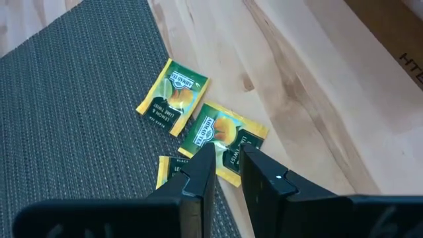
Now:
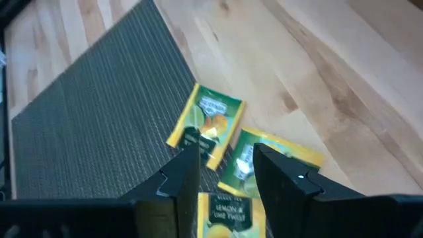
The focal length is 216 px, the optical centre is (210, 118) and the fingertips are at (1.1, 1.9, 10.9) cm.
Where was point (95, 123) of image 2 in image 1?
[67, 87]
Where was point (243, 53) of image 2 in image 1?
[214, 35]
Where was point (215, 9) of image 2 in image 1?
out of view
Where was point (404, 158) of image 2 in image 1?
[327, 136]
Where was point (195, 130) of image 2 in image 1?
[164, 101]
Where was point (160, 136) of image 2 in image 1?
[130, 104]
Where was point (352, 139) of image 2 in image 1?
[292, 118]
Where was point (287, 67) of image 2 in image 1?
[249, 52]
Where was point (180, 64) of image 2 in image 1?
[156, 38]
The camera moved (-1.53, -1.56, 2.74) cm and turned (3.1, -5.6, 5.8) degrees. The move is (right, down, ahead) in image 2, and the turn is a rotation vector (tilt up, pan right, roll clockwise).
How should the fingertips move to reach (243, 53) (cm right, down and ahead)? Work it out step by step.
Same point in image 1: (214, 35)
Lens distortion: small
Without the rotation = (214, 35) rotated by (-3.1, 5.6, -5.8) degrees = (227, 47)
Parallax in x = 227 - 243 = -16 px
Pixels from centre = 227 - 210 = 17 px
Depth = (focal length * move right - pixels from centre * move ahead) / parallax = (216 * (-1.53) - 17 * 2.74) / (-16) = (-330.48 - 46.58) / (-16) = -377.06 / (-16) = 23.6 cm
Right of the camera = (x - centre x) * depth / focal length = (243 - 210) * 23.6 / 216 = 3.6 cm
Down from the camera = (y - centre y) * depth / focal length = (53 - 118) * 23.6 / 216 = -7.1 cm
Offset = (right, down, depth) - fingertips = (3.6, -7.1, 23.6) - (1.1, 1.9, 10.9) = (2.5, -9.0, 12.7) cm
Is that point where the fingertips would close? no
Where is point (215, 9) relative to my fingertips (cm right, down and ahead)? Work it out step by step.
Same point in image 1: out of view, so can't triangulate
Estimated depth ~ 26.6 cm
Right of the camera = (x - centre x) * depth / focal length = (215 - 210) * 26.6 / 216 = 0.6 cm
Down from the camera = (y - centre y) * depth / focal length = (9 - 118) * 26.6 / 216 = -13.4 cm
Offset = (right, down, depth) - fingertips = (0.6, -13.4, 26.6) - (1.1, 1.9, 10.9) = (-0.5, -15.3, 15.7) cm
Is that point where the fingertips would close? no
